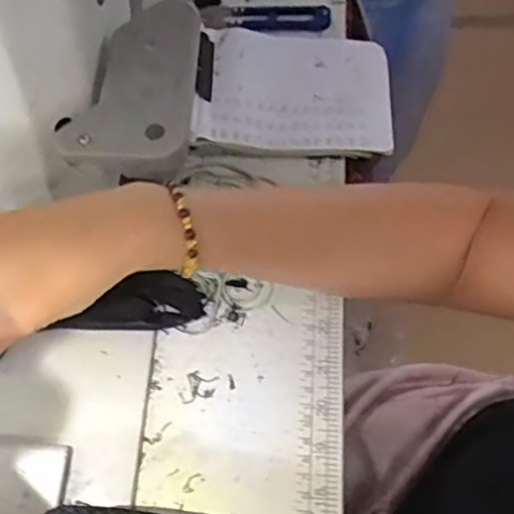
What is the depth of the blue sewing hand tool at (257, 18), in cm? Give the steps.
Edges: (201, 18), (331, 18)
Actual span parallel to the image plane ≈ 10.4 cm
Apparent span = 331 - 201 = 130 px
Focal length ≈ 630 px
Depth = focal length * actual span / apparent span = 630 * 10.4 / 130 = 50.4 cm
